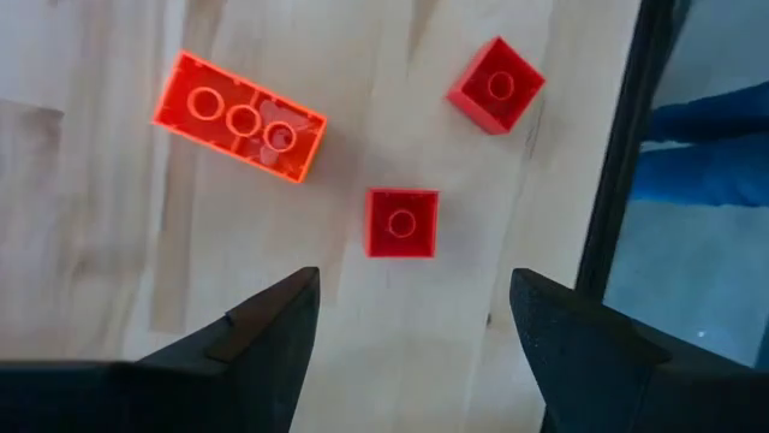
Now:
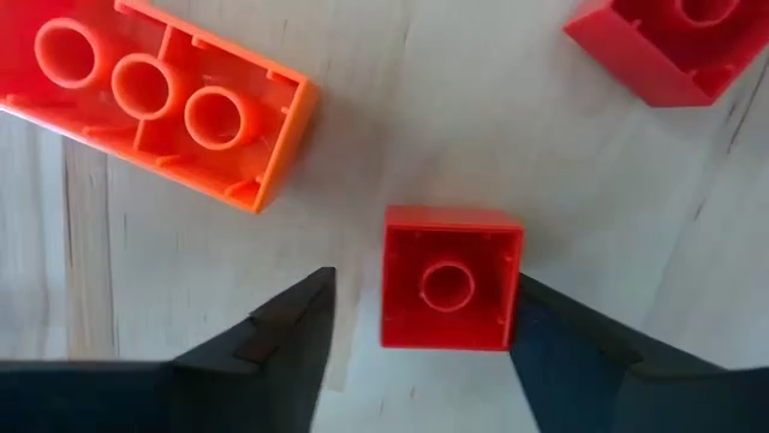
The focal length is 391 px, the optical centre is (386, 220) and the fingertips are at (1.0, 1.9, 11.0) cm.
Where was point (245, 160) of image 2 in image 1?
[290, 160]
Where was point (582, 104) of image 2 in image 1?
[457, 134]
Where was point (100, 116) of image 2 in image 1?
[212, 136]
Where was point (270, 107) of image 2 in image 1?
[308, 132]
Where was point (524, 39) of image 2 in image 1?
[427, 102]
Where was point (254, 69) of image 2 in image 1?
[299, 113]
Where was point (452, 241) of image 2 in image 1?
[403, 199]
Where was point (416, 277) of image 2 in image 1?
[386, 219]
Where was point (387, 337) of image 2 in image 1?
[372, 251]
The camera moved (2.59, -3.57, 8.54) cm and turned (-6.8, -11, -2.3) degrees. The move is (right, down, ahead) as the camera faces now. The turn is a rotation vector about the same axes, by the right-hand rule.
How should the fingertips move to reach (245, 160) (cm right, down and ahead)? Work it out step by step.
Same point in image 1: (290, 160)
Lens distortion: small
With the camera's turn undone = (290, 160) rotated by (6.8, 11, 2.3) degrees = (369, 111)
Disparity in x = 369 − 245 = 124 px
Pixels from centre = 369 − 386 = -17 px
Depth = (focal length × move right − pixels from centre × move ahead) / disparity = (391 × 2.59 − (-17) × 8.54) / 124 = (1012.69 − (-145.18)) / 124 = 1157.87 / 124 = 9.3 cm
Right of the camera = (x − centre x) × depth / focal length = (245 − 386) × 9.3 / 391 = -3.4 cm
Down from the camera = (y − centre y) × depth / focal length = (160 − 220) × 9.3 / 391 = -1.4 cm
Offset = (right, down, depth) − fingertips = (-3.4, -1.4, 9.3) − (1.0, 1.9, 11.0) = (-4.4, -3.3, -1.7) cm
Between the fingers? no
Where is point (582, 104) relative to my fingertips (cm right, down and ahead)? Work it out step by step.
Same point in image 1: (457, 134)
Lens distortion: small
With the camera's turn undone = (457, 134) rotated by (6.8, 11, 2.3) degrees = (547, 82)
Disparity in x = 547 − 582 = -35 px
Pixels from centre = 547 − 386 = 161 px
Depth = (focal length × move right − pixels from centre × move ahead) / disparity = (391 × 2.59 − 161 × 8.54) / (-35) = (1012.69 − 1374.94) / (-35) = -362.25 / (-35) = 10.3 cm
Right of the camera = (x − centre x) × depth / focal length = (582 − 386) × 10.3 / 391 = 5.2 cm
Down from the camera = (y − centre y) × depth / focal length = (104 − 220) × 10.3 / 391 = -3.1 cm
Offset = (right, down, depth) − fingertips = (5.2, -3.1, 10.3) − (1.0, 1.9, 11.0) = (4.2, -5.0, -0.7) cm
Between the fingers? no
